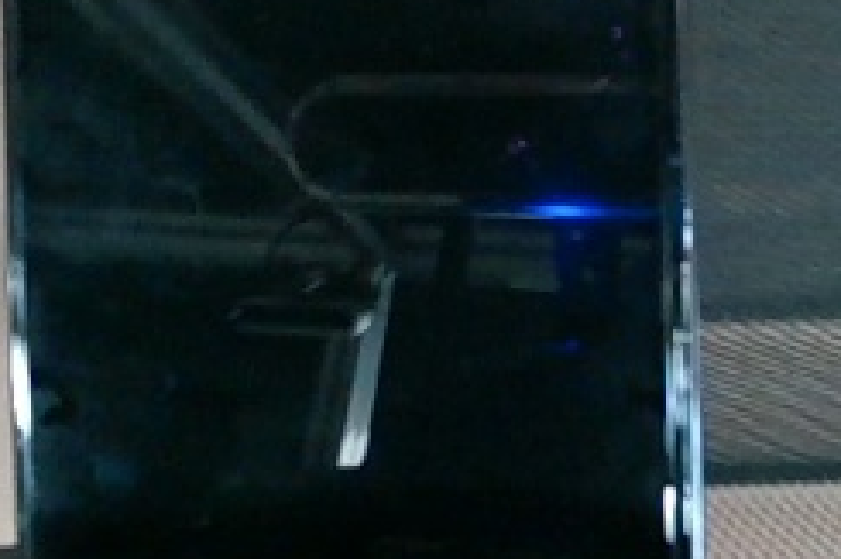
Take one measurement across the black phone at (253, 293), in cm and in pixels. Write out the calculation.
Real size ~ 6.8 cm
Edge pixels: (12, 300), (687, 281)
Size in pixels = sqrt((687 - 12)**2 + (300 - 281)**2) = 675 px
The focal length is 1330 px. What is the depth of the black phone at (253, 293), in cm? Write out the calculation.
Distance = focal length * real size / size in pixels = 1330 * 6.8 / 675 = 13.4 cm
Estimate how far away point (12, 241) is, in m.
0.135
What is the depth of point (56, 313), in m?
0.134
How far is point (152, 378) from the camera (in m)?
0.131
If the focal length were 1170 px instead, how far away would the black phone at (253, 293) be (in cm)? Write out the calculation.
Distance = focal length * real size / size in pixels = 1170 * 6.8 / 675 = 11.8 cm
